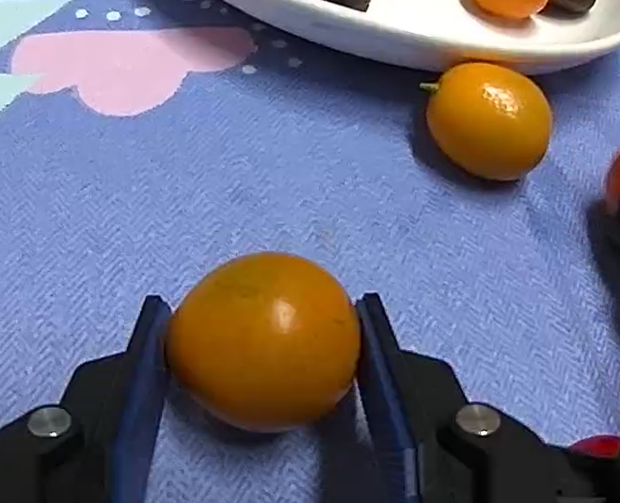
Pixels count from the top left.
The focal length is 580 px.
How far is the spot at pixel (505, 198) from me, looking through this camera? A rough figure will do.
About 7 inches
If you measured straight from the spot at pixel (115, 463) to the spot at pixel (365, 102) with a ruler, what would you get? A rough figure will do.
About 6 inches
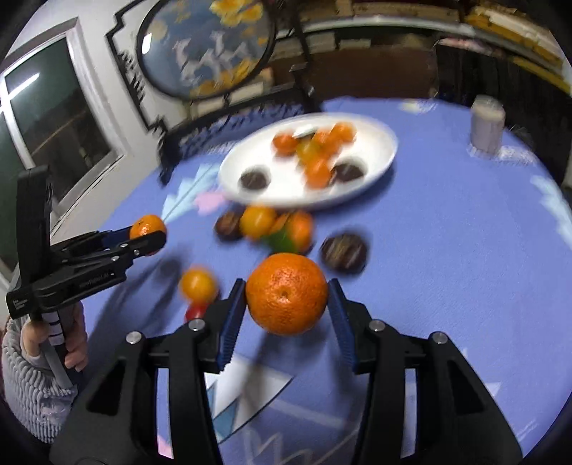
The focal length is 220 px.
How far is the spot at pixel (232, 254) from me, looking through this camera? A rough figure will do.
About 9 inches
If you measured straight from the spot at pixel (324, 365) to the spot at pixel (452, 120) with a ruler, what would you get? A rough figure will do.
About 20 inches
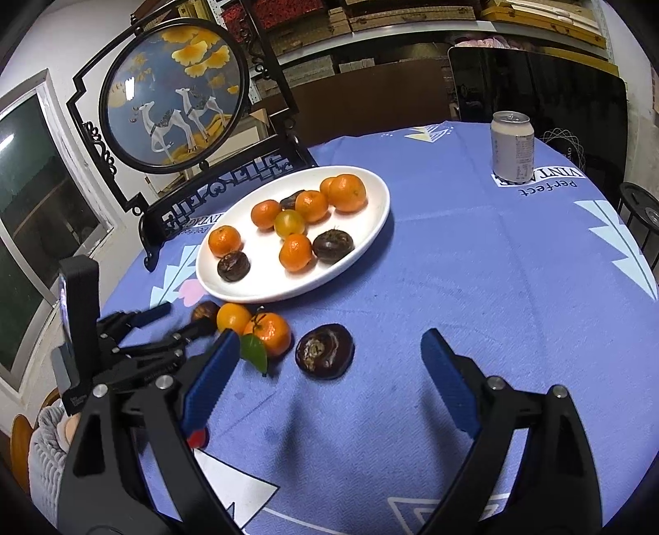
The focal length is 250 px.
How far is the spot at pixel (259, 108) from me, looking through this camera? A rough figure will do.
About 40 inches
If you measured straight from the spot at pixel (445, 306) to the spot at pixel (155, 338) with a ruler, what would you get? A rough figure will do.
About 13 inches
